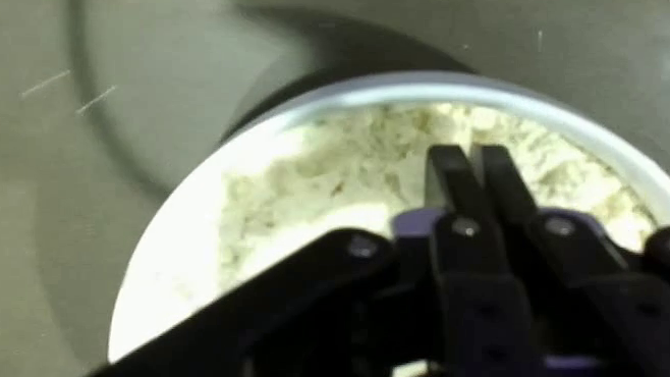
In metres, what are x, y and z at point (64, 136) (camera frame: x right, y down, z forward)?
(-0.092, -0.018, 0.254)

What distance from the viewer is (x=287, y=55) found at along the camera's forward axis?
0.242 meters

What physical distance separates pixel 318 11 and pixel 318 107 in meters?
0.066

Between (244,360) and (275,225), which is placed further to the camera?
(275,225)

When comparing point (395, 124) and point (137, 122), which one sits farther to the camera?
point (137, 122)

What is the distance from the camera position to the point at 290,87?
245 mm

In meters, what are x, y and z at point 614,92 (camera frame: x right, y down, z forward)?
(0.091, -0.032, 0.242)

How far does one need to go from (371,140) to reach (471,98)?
0.027 m

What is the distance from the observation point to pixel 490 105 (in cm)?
18.1

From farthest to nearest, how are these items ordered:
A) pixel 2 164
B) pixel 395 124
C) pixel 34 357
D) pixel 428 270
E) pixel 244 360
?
pixel 34 357, pixel 2 164, pixel 395 124, pixel 428 270, pixel 244 360

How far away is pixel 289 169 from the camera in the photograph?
0.187 meters

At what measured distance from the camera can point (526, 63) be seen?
24.0 cm

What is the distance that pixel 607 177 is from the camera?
0.611 feet

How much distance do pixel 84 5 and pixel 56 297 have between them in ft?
0.348

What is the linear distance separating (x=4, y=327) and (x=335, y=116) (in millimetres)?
169

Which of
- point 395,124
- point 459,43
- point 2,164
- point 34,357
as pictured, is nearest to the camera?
point 395,124

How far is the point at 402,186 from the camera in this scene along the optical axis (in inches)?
7.39

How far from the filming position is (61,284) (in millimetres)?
272

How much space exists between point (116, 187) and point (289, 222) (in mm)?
95

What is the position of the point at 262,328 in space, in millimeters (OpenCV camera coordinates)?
(-10, 19, 102)

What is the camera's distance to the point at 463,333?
9.4cm

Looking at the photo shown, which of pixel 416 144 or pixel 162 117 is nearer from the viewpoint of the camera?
pixel 416 144

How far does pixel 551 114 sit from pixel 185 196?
9.2 centimetres
